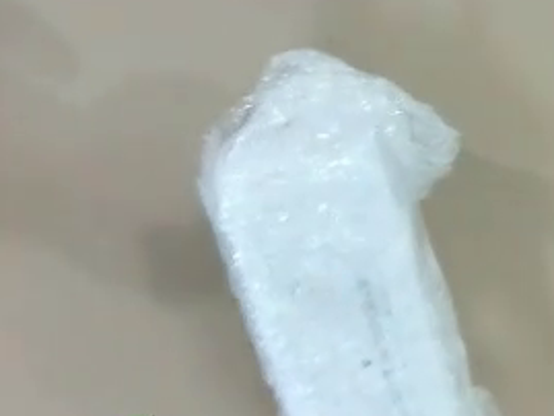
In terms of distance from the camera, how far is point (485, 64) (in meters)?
0.266

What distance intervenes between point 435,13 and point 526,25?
3.5 cm

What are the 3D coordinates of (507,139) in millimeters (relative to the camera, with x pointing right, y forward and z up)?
(86, 271, 26)

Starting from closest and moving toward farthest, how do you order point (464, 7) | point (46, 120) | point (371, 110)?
point (371, 110), point (464, 7), point (46, 120)

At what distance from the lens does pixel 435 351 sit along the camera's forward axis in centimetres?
20.9

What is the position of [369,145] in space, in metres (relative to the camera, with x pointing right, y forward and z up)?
(0.025, 0.200, 0.017)

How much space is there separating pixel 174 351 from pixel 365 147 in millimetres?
138

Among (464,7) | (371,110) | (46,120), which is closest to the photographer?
(371,110)

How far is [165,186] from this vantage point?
0.932 feet

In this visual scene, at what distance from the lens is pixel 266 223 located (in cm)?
20.5

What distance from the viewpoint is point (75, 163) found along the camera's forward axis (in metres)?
0.286

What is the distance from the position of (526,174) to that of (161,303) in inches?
5.91

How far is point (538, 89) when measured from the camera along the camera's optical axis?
26.6 centimetres

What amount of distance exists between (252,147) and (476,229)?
114 mm

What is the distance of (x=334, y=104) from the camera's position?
199mm

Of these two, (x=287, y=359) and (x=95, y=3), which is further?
(x=95, y=3)

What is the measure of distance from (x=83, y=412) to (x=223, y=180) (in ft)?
0.499

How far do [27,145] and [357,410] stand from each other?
165mm

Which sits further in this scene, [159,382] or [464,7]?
[159,382]

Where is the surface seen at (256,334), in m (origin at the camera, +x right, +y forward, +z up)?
(-0.006, 0.214, -0.036)

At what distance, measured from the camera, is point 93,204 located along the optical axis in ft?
0.944

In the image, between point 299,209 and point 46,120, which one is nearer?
point 299,209

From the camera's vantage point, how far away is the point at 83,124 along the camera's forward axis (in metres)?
0.283
